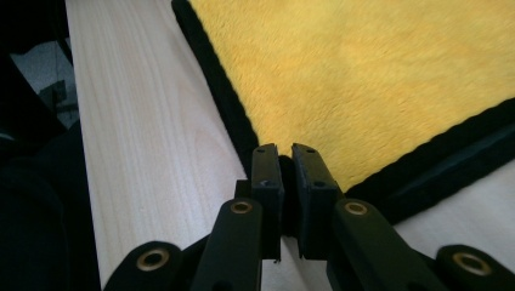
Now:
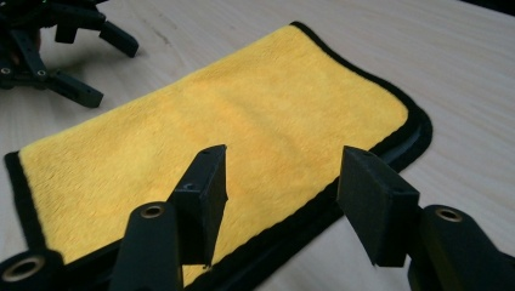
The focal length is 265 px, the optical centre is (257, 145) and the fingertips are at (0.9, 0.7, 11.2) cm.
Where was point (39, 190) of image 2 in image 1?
[215, 37]
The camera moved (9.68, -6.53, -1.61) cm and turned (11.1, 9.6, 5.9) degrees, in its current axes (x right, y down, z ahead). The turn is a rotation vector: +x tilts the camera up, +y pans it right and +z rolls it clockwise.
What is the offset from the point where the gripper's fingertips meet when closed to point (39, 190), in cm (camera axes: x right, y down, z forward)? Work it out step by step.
Same point in image 1: (215, 37)
Lens distortion: small
Corrected for the turn = (215, 37) rotated by (-11.1, -9.6, -5.9) degrees = (163, 97)
Disparity in x = 163 - 39 = 124 px
Pixels from centre = 163 - 257 = -94 px
Depth = (focal length × move right - pixels from centre × move ahead) / disparity = (265 × 9.68 - (-94) × (-1.61)) / 124 = (2565.2 - 151.34) / 124 = 2413.86 / 124 = 19.5 cm
Right of the camera ≈ -16.2 cm
Down from the camera ≈ 3.4 cm
From the fingertips = (right, down, depth) - fingertips = (-16.2, 3.4, 19.5) - (0.9, 0.7, 11.2) = (-17.1, 2.7, 8.3) cm
Would closing now pinch that exact spot? no
